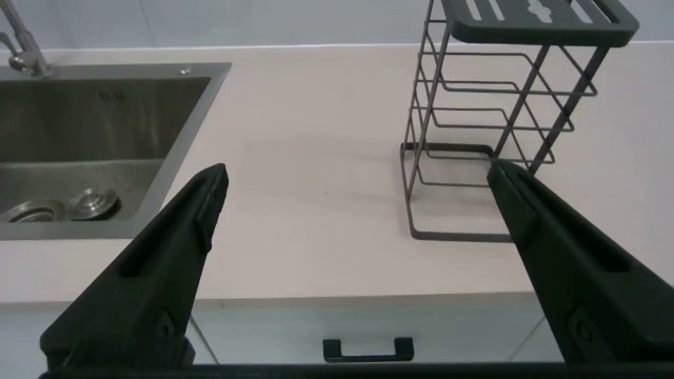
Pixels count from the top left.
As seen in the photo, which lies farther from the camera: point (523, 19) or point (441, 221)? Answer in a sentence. Comparing point (441, 221) and point (523, 19), the more distant object is point (441, 221).
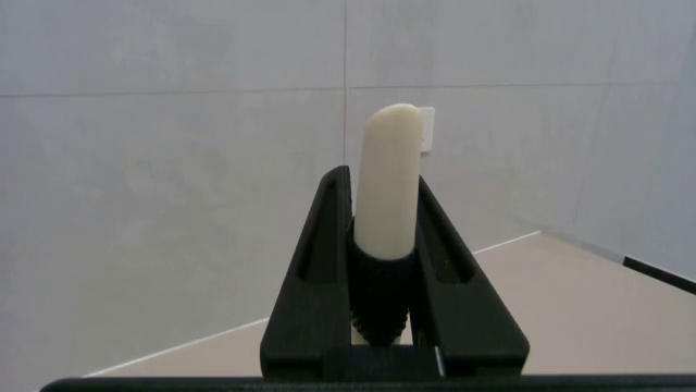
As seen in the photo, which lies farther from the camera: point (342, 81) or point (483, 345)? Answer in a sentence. Comparing point (483, 345) and point (342, 81), the more distant object is point (342, 81).
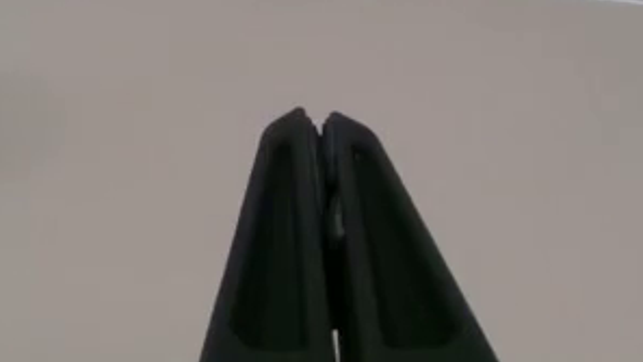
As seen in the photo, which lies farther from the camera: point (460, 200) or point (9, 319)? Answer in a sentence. Comparing point (9, 319) and point (460, 200), the more distant object is point (460, 200).
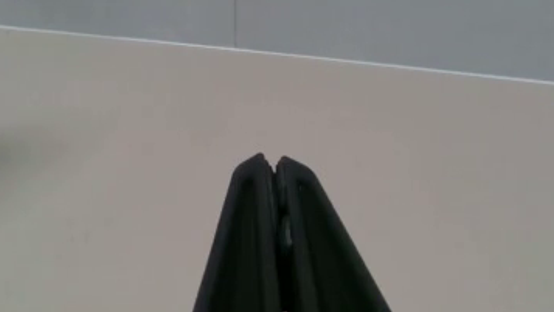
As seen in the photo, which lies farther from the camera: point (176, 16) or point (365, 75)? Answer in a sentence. Comparing point (365, 75) and point (176, 16), the more distant object is point (176, 16).
